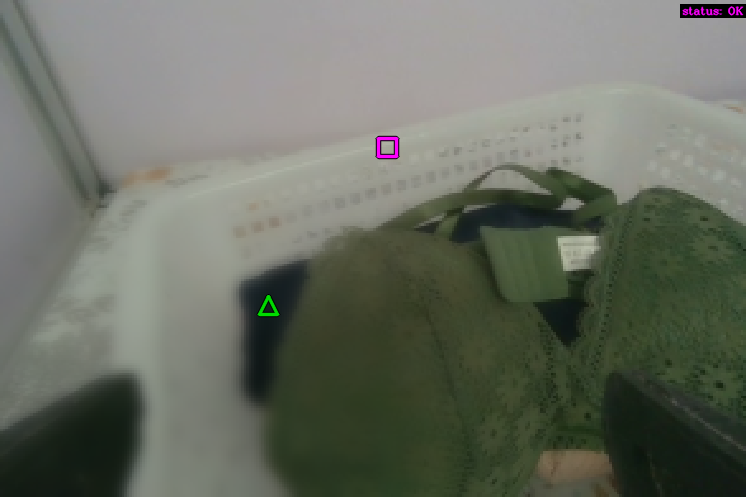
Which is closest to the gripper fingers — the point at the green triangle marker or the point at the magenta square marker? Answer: point at the green triangle marker
